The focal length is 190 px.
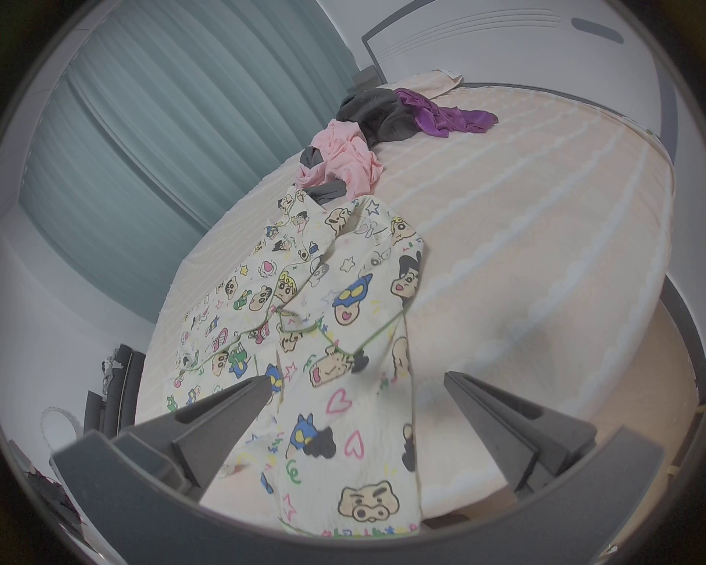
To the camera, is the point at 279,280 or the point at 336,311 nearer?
the point at 336,311

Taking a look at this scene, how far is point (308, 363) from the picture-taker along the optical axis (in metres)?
0.184

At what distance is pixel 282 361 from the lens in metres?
0.208

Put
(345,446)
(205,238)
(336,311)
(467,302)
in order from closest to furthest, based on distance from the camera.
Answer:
(345,446) → (467,302) → (336,311) → (205,238)

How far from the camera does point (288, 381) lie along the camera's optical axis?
7.40 inches

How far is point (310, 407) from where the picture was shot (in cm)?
15.6

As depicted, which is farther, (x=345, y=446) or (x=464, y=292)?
(x=464, y=292)

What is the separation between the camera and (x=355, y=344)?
162mm

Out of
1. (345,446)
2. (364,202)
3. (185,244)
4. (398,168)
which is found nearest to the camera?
(345,446)

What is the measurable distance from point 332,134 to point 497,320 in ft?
1.534

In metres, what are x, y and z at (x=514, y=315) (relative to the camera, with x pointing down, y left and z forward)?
(0.027, -0.133, 0.126)

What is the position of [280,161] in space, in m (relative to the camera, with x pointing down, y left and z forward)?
(-0.918, 0.541, 1.241)

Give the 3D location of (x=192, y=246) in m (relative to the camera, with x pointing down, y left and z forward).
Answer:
(-0.326, 1.416, 1.368)

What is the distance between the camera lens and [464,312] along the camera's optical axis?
0.150 meters

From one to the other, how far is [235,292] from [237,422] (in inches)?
14.72

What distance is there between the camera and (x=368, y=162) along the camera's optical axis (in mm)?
329

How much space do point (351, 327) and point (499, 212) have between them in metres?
0.211

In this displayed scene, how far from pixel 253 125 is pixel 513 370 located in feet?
5.514

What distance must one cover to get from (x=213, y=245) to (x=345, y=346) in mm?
924

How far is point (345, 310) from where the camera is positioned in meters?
0.182

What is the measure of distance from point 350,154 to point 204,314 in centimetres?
50.2

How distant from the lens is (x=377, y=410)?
131 mm

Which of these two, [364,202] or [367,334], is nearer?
[367,334]
